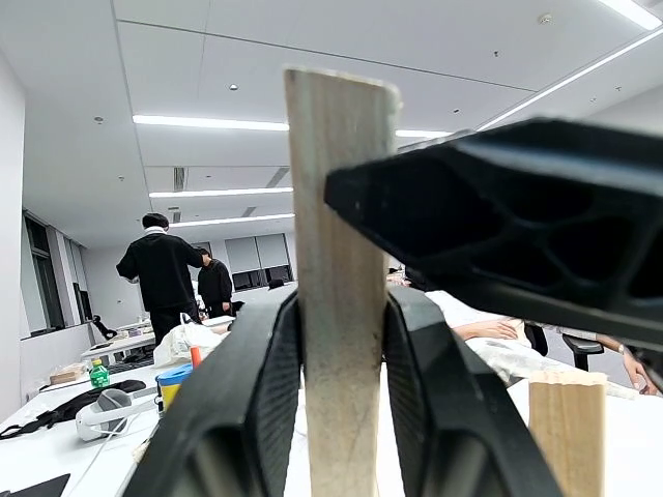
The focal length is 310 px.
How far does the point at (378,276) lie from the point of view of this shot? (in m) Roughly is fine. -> approx. 0.08 m
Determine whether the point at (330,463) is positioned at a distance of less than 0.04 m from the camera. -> no
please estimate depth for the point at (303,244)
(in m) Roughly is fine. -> approx. 0.08 m
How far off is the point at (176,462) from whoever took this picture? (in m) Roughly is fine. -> approx. 0.05 m
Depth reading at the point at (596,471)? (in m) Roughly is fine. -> approx. 0.16 m
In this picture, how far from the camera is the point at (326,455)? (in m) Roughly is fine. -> approx. 0.10 m
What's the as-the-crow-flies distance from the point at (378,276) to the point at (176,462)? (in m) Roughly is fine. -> approx. 0.05 m
